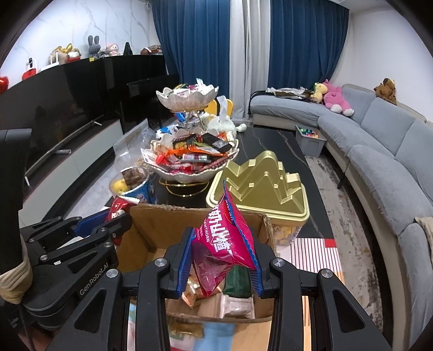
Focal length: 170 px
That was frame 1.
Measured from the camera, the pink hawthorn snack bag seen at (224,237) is 9 centimeters away.
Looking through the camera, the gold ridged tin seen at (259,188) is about 29 centimeters away.
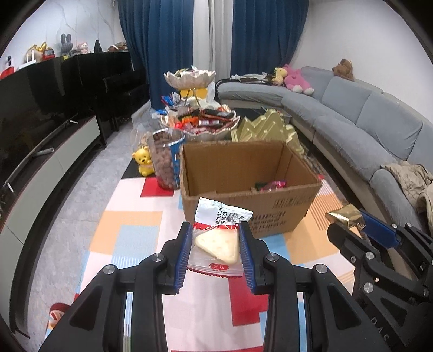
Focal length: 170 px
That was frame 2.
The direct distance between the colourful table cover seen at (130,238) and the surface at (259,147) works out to 35 centimeters.
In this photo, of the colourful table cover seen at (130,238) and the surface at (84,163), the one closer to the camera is the colourful table cover seen at (130,238).
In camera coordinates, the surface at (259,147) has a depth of 35 centimeters.
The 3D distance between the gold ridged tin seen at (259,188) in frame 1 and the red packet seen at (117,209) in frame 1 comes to 22 centimeters.
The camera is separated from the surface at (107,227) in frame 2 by 34 centimeters.
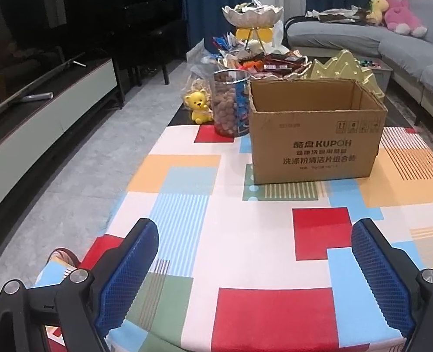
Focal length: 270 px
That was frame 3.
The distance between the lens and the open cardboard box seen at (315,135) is 41 centimeters.
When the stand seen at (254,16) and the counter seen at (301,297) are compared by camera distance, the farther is the stand.
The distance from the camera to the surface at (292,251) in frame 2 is 31 centimeters.
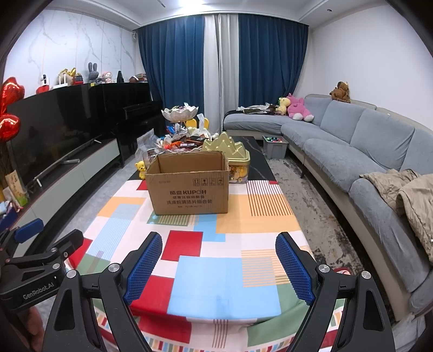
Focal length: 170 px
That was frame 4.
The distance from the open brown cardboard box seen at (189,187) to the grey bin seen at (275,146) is 160 centimeters.
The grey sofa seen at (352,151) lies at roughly 101 centimeters from the camera.
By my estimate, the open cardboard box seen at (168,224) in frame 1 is 26 centimeters from the camera.
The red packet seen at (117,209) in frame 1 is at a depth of 15 centimeters.
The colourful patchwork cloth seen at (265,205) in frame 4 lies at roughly 54 centimeters from the camera.
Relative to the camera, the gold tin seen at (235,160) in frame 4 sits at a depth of 61 centimeters.
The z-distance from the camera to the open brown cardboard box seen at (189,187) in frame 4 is 45 centimeters.
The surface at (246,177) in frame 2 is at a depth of 40 centimeters.
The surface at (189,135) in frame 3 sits 66 centimeters from the camera.
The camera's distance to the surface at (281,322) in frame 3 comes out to 29 centimeters.
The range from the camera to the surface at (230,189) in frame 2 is 42 centimeters.
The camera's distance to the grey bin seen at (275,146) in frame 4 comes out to 180 centimeters.
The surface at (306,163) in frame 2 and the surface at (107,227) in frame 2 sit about 47 centimeters from each other.
